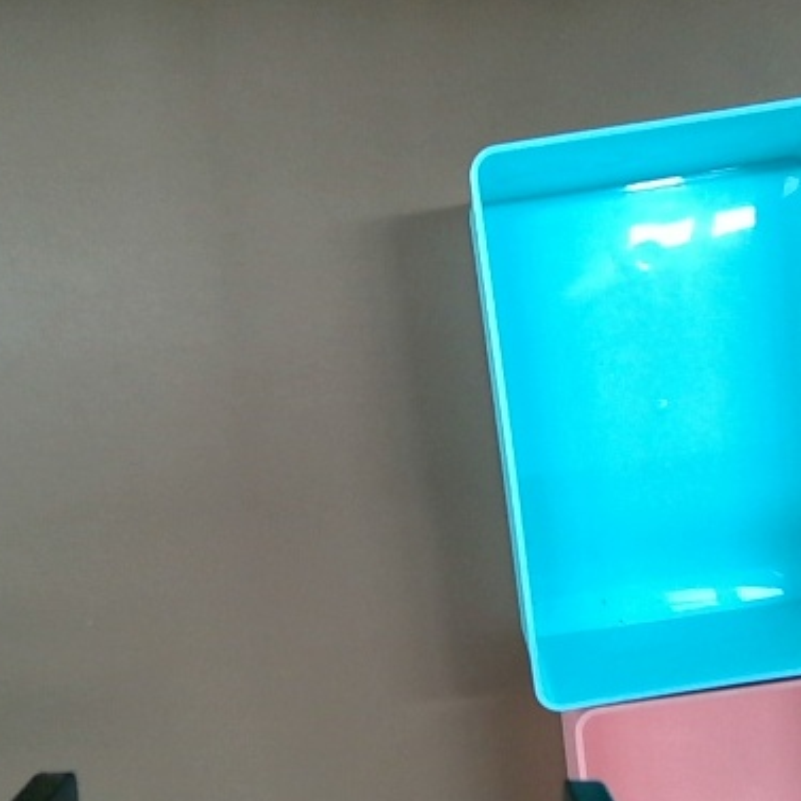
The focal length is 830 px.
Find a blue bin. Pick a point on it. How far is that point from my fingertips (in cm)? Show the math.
Where the fingertips would meet: pixel (327, 797), depth ≈ 16.4 cm
Blue bin: pixel (704, 283), depth ≈ 54.3 cm
Forward = object depth - fingertip depth = 54.3 - 16.4 = 37.9 cm
Right of the fingertips ≈ 22.5 cm
Down from the fingertips ≈ -20.2 cm
Distance = √(forward² + right² + down²) = √(37.9² + 22.5² + (-20.2)²) = 48.5 cm
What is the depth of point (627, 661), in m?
0.53
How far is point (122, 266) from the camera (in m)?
0.54
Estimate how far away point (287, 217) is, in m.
0.54
